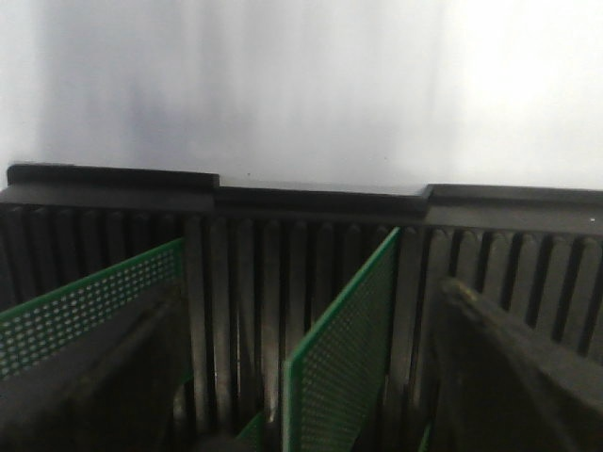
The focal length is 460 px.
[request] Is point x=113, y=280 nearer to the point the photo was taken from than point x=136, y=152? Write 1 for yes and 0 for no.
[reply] 1
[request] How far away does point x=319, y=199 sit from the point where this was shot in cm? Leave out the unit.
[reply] 17.3
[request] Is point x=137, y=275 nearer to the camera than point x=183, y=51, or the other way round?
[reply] point x=137, y=275
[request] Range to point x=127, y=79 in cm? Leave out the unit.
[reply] 19.0
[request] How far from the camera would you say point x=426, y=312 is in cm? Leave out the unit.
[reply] 15.9
